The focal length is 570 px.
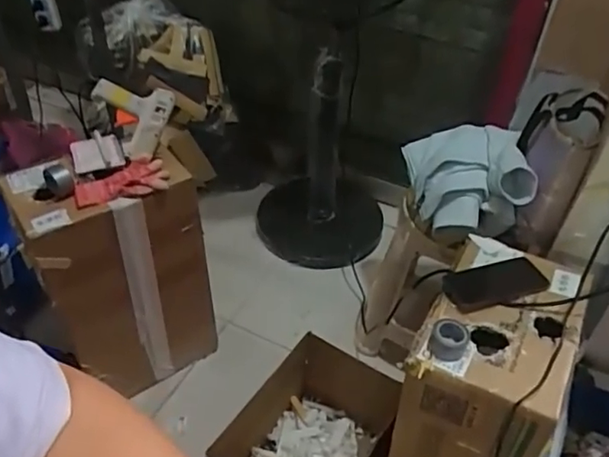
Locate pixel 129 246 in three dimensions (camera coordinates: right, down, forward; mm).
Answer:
(-351, 36, 1134)

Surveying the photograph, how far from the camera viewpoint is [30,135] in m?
1.71

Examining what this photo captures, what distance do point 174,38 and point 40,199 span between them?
0.91 metres

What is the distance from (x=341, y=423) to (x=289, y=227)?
0.72 meters

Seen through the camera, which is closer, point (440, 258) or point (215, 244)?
point (440, 258)

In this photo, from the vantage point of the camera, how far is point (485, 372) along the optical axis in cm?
81.2

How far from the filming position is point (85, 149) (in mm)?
1207

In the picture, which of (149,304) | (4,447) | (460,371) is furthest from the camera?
(149,304)

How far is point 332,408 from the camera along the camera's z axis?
134.3cm

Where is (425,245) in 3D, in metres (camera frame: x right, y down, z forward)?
(0.268, 0.038, 1.248)

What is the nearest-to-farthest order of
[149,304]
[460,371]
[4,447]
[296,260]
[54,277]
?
1. [4,447]
2. [460,371]
3. [54,277]
4. [149,304]
5. [296,260]

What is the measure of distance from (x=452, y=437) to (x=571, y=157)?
590mm

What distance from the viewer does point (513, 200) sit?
1.13 meters

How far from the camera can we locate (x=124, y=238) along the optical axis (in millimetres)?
1122

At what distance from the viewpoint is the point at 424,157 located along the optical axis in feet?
4.53

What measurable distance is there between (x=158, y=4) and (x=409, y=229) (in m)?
1.18

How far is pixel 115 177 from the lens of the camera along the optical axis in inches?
43.84

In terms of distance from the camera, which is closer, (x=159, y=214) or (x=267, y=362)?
(x=159, y=214)

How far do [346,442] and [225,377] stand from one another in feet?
1.33

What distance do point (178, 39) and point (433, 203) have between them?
1.09 metres

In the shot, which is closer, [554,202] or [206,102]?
[554,202]

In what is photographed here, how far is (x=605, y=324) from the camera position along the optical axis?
1074mm

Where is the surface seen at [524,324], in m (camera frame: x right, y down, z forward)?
(0.341, 0.149, 0.878)
